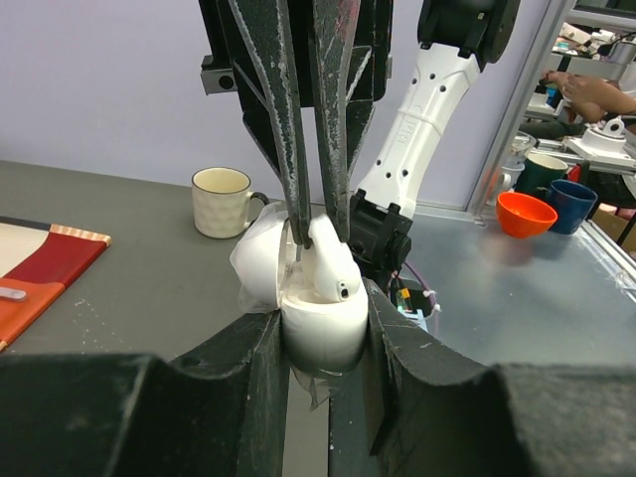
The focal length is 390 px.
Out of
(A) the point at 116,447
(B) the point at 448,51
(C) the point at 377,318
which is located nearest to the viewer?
(A) the point at 116,447

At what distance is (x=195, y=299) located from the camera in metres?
0.507

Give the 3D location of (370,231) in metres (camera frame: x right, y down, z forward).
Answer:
(0.055, -0.009, 0.452)

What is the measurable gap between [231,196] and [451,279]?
369mm

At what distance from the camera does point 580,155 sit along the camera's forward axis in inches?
46.08

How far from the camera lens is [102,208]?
0.642 meters

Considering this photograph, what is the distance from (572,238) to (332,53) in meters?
0.865

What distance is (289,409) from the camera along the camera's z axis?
399 millimetres

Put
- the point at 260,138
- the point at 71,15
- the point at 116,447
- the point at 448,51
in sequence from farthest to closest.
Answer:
the point at 71,15
the point at 448,51
the point at 260,138
the point at 116,447

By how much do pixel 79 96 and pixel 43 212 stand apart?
0.246 m

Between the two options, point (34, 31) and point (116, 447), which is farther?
point (34, 31)

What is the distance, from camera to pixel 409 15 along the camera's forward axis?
2.077 feet

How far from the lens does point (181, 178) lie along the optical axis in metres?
0.797

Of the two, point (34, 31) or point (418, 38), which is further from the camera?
point (34, 31)

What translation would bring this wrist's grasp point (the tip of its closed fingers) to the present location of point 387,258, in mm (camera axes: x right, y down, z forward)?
(75, 4, 311)

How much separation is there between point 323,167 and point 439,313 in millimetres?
493

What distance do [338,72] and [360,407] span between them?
1.247 feet

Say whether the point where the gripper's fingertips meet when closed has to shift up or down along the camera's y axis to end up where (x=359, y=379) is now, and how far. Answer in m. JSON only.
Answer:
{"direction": "down", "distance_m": 0.139}

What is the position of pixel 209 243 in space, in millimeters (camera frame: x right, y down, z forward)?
(-178, 8, 606)

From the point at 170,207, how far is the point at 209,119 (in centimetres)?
18.4

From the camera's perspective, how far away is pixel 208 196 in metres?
0.572

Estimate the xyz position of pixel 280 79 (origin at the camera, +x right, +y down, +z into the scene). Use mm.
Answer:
(-12, -43, 105)

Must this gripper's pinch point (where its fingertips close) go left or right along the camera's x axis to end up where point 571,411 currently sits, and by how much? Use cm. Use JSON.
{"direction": "right", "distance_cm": 1.9}

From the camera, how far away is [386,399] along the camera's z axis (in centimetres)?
6.7

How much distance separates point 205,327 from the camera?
1.546 ft

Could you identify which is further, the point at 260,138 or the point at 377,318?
the point at 260,138

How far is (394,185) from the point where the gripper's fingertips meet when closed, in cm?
32.1
